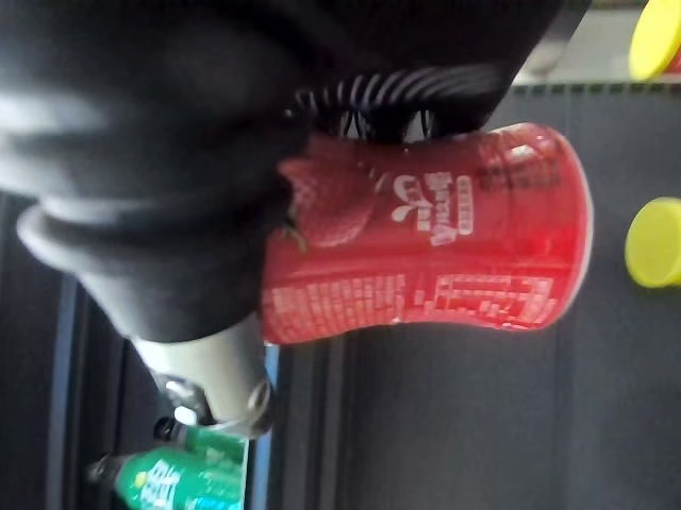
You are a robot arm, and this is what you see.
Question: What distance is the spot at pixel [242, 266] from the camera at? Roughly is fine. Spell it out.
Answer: six centimetres

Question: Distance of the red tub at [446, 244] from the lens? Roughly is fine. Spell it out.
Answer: eight centimetres

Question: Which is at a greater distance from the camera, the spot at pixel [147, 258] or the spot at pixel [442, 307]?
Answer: the spot at pixel [442, 307]

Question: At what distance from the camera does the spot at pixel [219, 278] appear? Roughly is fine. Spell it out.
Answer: six centimetres

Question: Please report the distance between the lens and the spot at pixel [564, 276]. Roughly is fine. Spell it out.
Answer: eight centimetres

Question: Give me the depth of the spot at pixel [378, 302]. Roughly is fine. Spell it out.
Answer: nine centimetres

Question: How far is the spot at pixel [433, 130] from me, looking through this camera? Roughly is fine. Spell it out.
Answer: nine centimetres

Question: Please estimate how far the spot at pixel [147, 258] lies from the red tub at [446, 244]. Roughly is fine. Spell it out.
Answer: six centimetres

